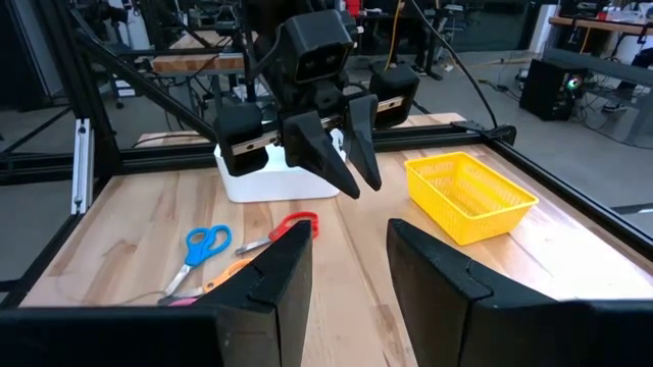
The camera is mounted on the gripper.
Q1. Can the hand, opened 30 cm, get around the yellow basket? Yes or no?
A1. Yes.

Q2. So how far away from us is the yellow basket in this picture? No need to be exact.
A2. Its depth is about 49 cm.

